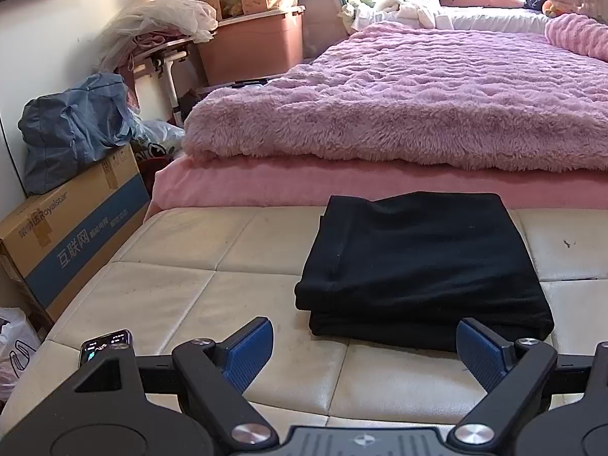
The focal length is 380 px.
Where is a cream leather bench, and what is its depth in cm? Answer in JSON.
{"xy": [184, 295], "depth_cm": 43.6}
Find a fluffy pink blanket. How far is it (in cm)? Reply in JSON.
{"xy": [464, 107], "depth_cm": 56.6}
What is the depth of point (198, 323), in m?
0.40
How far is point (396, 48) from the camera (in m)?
1.51
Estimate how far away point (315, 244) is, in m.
0.42
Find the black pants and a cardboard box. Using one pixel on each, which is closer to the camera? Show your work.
Black pants: pixel (421, 267), depth ≈ 38.5 cm
Cardboard box: pixel (67, 234), depth ≈ 95.3 cm
Compare the depths: 38.5 < 95.3
Answer: black pants
